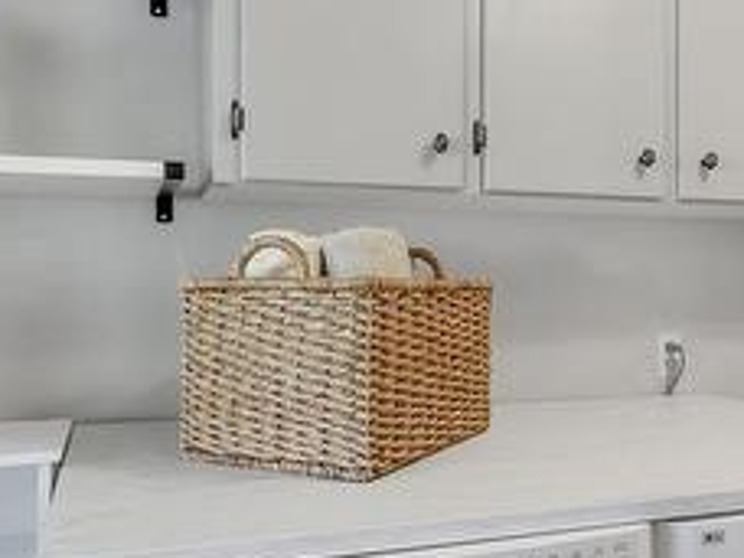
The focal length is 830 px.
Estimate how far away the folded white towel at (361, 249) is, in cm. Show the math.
Endpoints: (321, 253), (408, 251)
Real span ≈ 13.5 cm
Apparent span = sqrt((408 - 321)^2 + (253 - 251)^2) = 87 px
Distance = focal length * real span / apparent span = 830 * 13.5 / 87 = 128.8 cm
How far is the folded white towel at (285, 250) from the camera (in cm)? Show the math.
Endpoints: (236, 259), (323, 259)
Real span ≈ 13.2 cm
Apparent span = 323 - 236 = 87 px
Distance = focal length * real span / apparent span = 830 * 13.2 / 87 = 125.9 cm
